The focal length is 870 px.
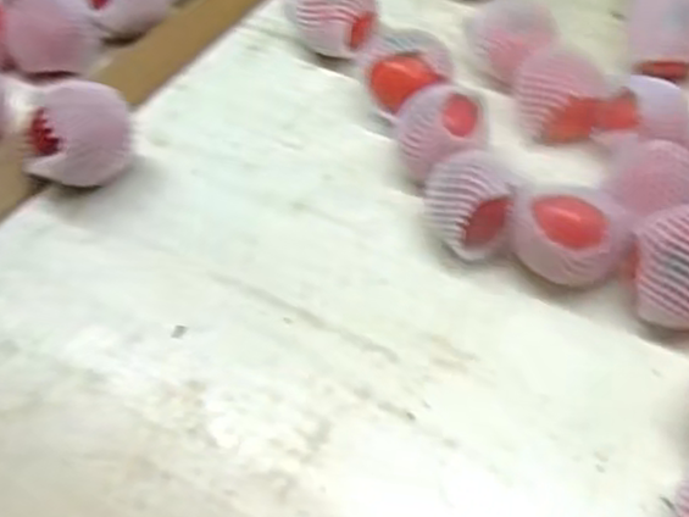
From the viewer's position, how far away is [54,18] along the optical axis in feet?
2.91

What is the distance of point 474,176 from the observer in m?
0.67

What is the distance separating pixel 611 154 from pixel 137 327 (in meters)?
0.42

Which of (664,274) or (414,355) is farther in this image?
(414,355)

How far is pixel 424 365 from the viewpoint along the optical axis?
26.10 inches

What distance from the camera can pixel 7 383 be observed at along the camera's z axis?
69.8 centimetres

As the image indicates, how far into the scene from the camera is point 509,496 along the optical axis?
592 mm

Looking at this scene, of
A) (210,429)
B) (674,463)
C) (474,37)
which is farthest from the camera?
(474,37)

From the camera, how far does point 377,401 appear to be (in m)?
0.65

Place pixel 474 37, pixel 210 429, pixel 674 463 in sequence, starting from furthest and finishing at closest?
pixel 474 37, pixel 210 429, pixel 674 463

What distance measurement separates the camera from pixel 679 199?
662mm

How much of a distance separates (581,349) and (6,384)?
431 mm

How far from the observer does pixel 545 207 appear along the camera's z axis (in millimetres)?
648

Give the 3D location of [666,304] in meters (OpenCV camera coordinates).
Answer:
(0.238, 0.034, 0.616)

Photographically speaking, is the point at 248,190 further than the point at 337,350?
Yes

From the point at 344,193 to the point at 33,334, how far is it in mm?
270

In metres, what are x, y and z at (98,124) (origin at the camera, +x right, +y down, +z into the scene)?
(-0.203, -0.113, 0.759)

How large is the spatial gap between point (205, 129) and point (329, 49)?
0.473ft

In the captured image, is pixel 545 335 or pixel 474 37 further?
pixel 474 37

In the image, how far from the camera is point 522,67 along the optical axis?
77.6 cm

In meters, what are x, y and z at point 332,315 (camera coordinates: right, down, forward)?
(-0.007, 0.045, 0.707)

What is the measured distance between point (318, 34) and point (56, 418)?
1.390ft

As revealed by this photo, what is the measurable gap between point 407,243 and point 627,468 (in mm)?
264
